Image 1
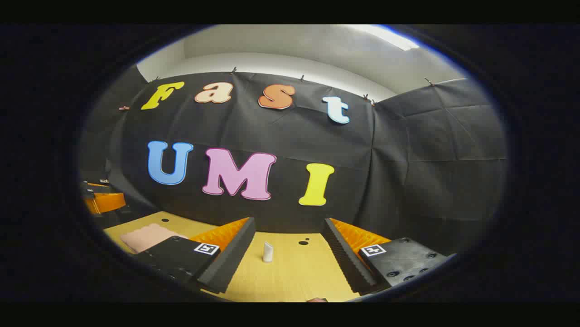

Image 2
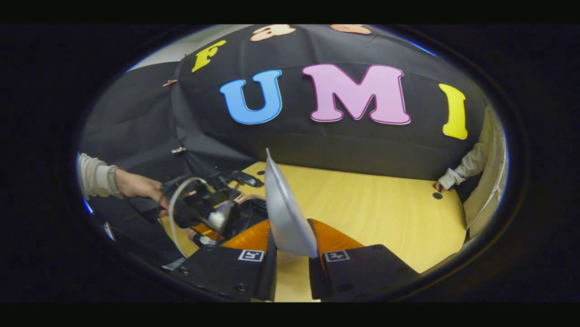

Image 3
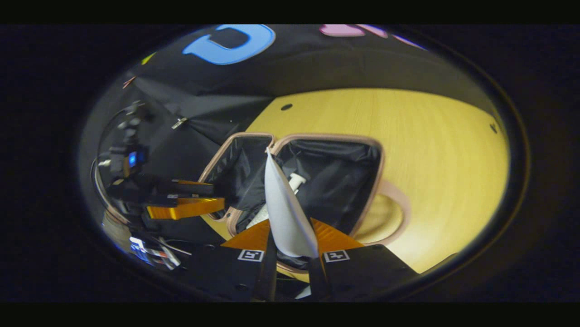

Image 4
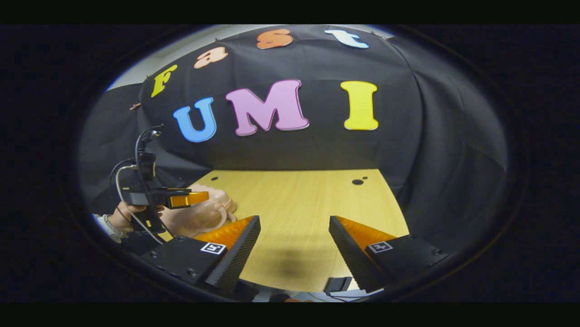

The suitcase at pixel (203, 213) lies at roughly 389mm from the camera.
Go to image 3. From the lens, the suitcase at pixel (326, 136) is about 278mm away.
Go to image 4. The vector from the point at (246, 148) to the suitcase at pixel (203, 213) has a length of 489mm.
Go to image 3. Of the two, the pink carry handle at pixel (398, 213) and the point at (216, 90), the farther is the point at (216, 90).
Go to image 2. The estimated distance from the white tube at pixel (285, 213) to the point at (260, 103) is 608mm.
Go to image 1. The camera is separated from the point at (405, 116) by 764mm.
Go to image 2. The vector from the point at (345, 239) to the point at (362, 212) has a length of 392mm.
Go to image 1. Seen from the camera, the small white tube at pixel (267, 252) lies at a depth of 528mm.
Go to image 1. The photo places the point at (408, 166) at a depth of 670mm.
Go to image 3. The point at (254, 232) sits 111mm from the camera.
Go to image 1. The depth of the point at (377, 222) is 737mm.
